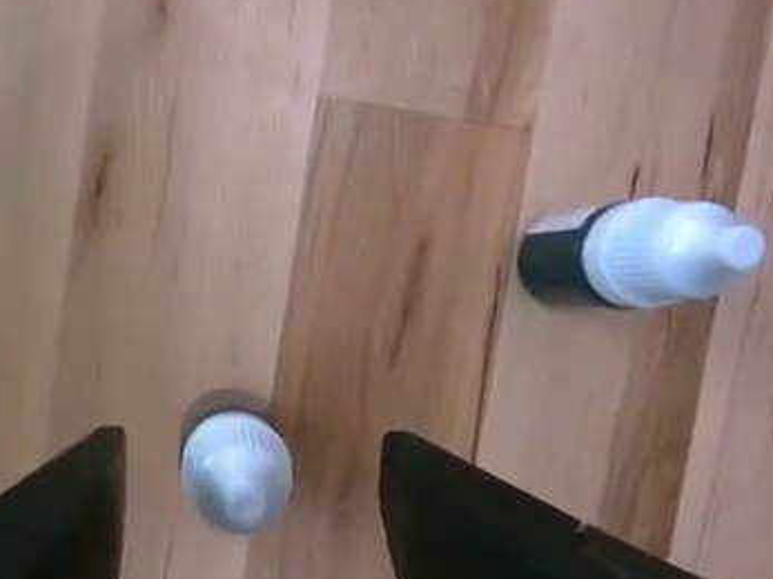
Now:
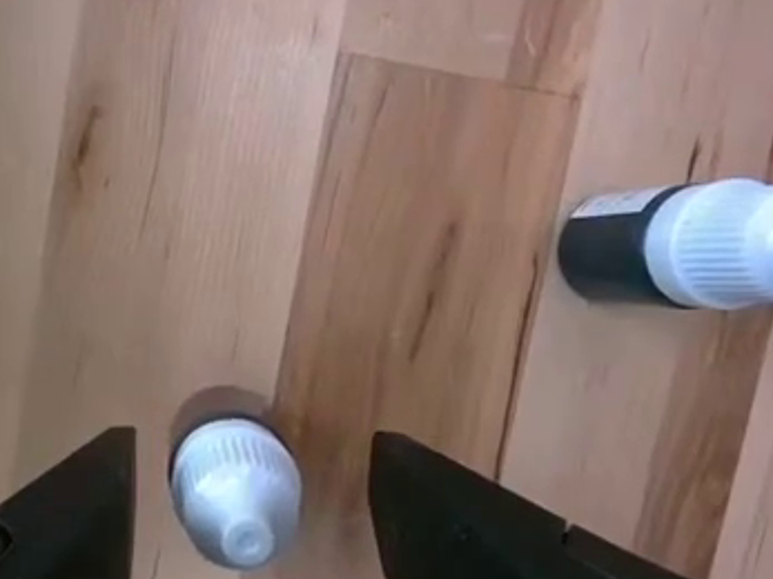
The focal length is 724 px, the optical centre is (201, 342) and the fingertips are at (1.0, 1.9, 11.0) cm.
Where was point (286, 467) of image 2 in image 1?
[280, 451]
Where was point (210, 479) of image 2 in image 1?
[214, 460]
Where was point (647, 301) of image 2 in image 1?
[593, 304]
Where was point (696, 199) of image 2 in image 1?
[620, 215]
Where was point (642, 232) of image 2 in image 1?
[581, 245]
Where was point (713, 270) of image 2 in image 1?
[635, 275]
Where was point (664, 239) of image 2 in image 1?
[597, 250]
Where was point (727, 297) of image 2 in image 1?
[650, 297]
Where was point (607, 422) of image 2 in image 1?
[569, 413]
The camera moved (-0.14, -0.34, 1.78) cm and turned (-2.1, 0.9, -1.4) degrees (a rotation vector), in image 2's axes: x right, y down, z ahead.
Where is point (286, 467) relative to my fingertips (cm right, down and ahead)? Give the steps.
Same point in image 1: (280, 451)
Lens distortion: small
With the camera's turn undone = (280, 451) rotated by (2.1, -0.9, 1.4) degrees = (266, 426)
Disparity in y = 426 − 467 = -41 px
Pixels from centre = 426 − 342 = 84 px
Depth = (focal length × move down − pixels from centre × move ahead) / disparity = (724 × (-0.34) − 84 × 1.78) / (-41) = (-246.16 − 149.52) / (-41) = -395.68 / (-41) = 9.7 cm
Right of the camera = (x − centre x) × depth / focal length = (286 − 201) × 9.7 / 724 = 1.1 cm
Down from the camera = (y − centre y) × depth / focal length = (467 − 342) × 9.7 / 724 = 1.7 cm
From the fingertips = (right, down, depth) − fingertips = (1.1, 1.7, 9.7) − (1.0, 1.9, 11.0) = (0.1, -0.2, -1.3) cm
Between the fingers? yes
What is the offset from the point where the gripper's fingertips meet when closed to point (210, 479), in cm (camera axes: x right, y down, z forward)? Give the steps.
Same point in image 1: (214, 460)
Lens distortion: small
With the camera's turn undone = (214, 460) rotated by (2.1, -0.9, 1.4) degrees = (200, 433)
Disparity in y = 433 − 479 = -46 px
Pixels from centre = 433 − 342 = 91 px
Depth = (focal length × move down − pixels from centre × move ahead) / disparity = (724 × (-0.34) − 91 × 1.78) / (-46) = (-246.16 − 161.98) / (-46) = -408.14 / (-46) = 8.9 cm
Right of the camera = (x − centre x) × depth / focal length = (210 − 201) × 8.9 / 724 = 0.1 cm
Down from the camera = (y − centre y) × depth / focal length = (479 − 342) × 8.9 / 724 = 1.7 cm
From the fingertips = (right, down, depth) − fingertips = (0.1, 1.7, 8.9) − (1.0, 1.9, 11.0) = (-0.9, -0.2, -2.1) cm
Between the fingers? yes
